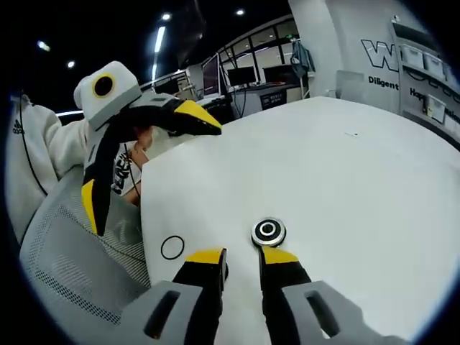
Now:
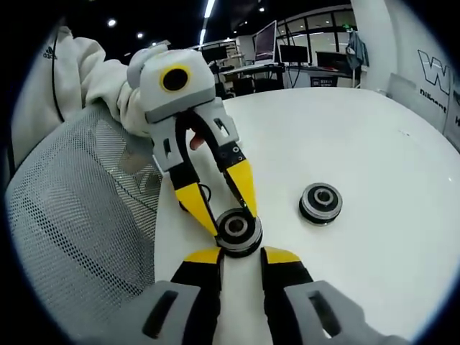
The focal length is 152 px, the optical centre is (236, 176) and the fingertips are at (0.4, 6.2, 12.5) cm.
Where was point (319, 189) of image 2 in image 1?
[263, 223]
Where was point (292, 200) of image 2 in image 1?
[246, 234]
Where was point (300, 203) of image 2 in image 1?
[251, 236]
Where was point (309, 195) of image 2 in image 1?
[256, 230]
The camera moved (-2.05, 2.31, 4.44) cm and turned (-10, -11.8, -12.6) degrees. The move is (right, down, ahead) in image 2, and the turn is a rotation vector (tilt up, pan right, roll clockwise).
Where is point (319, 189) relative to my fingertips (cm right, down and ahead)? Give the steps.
Same point in image 1: (263, 223)
Lens distortion: too large to triangulate
Depth ≈ 13.1 cm
Right of the camera ≈ 7.9 cm
Down from the camera ≈ 1.2 cm
From the fingertips = (right, down, depth) - fingertips = (7.9, 1.2, 13.1) - (0.4, 6.2, 12.5) = (7.5, -5.0, 0.6) cm
Between the fingers? no
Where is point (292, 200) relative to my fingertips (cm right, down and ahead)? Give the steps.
Same point in image 1: (246, 234)
Lens distortion: too large to triangulate
Depth ≈ 15.4 cm
Right of the camera ≈ 6.0 cm
Down from the camera ≈ 2.6 cm
From the fingertips = (right, down, depth) - fingertips = (6.0, 2.6, 15.4) - (0.4, 6.2, 12.5) = (5.6, -3.6, 2.9) cm
Between the fingers? no
